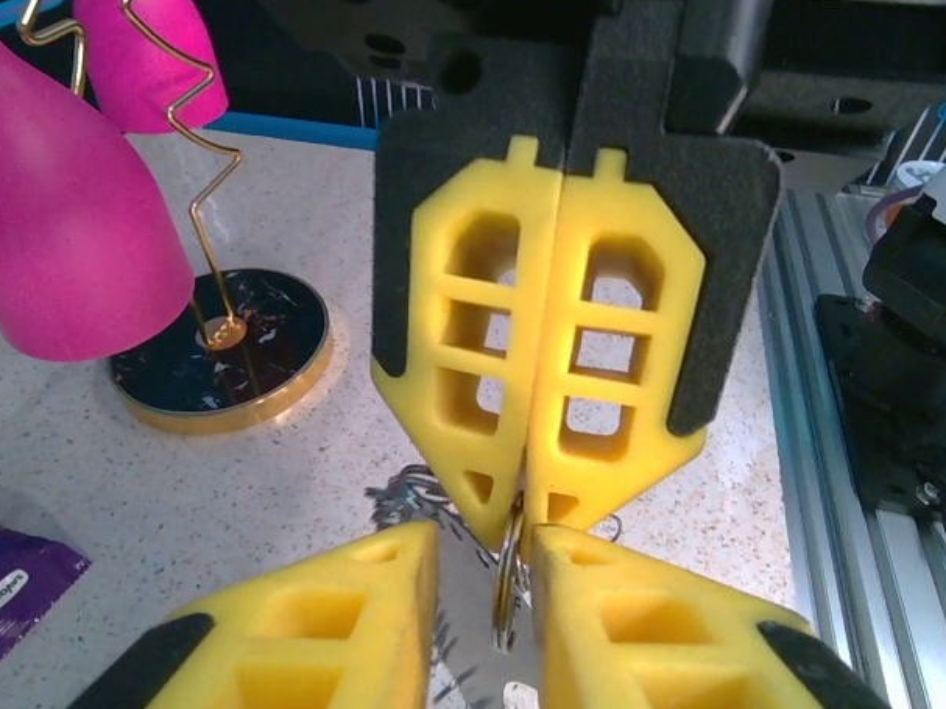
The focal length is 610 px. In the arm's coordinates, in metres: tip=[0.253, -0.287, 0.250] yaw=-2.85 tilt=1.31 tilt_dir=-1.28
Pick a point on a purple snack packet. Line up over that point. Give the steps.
Purple snack packet: at (24, 569)
Spot straight below the gripper: (483, 563)
Error right in the image ≈ -0.240 m
Error up in the image ≈ 0.100 m
Image right, in the arm's axes = (cos(yaw), sin(yaw)) = (cos(-2.85), sin(-2.85)) = (-0.958, -0.287)
Image up, in the arm's axes = (-sin(yaw), cos(yaw)) = (0.287, -0.958)
Move = error right × image right + error up × image up = -0.240 × (-0.958, -0.287) + 0.100 × (0.287, -0.958) = (0.259, -0.027) m
New position = tip + move = (0.253, -0.287) + (0.259, -0.027) = (0.512, -0.314) m
Distance to move = √(0.259² + (-0.027)²) = 0.260 m
Already lined up (within 0.02 m)? 0.260 ≥ 0.02, so no
